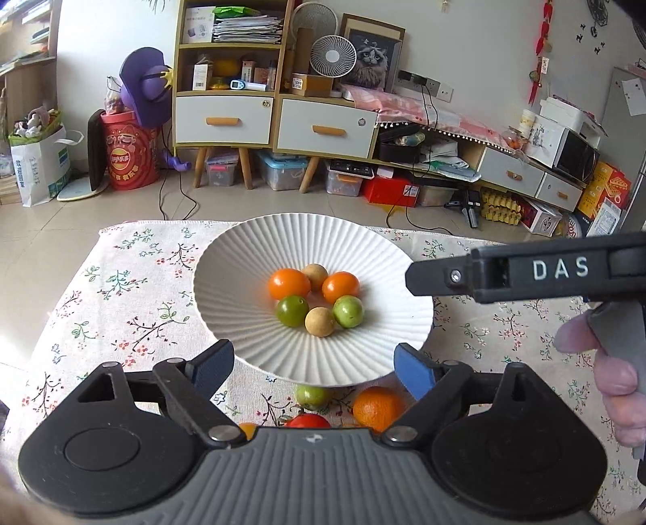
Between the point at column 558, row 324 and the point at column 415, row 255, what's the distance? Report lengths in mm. about 240 millimetres
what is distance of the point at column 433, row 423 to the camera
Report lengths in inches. about 2.5 inches
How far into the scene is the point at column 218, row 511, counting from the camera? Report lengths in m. about 0.037 metres
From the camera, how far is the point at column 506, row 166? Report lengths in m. about 1.138 metres
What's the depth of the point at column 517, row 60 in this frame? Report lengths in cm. about 99.9 centimetres
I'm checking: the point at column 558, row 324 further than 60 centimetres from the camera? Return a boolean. false
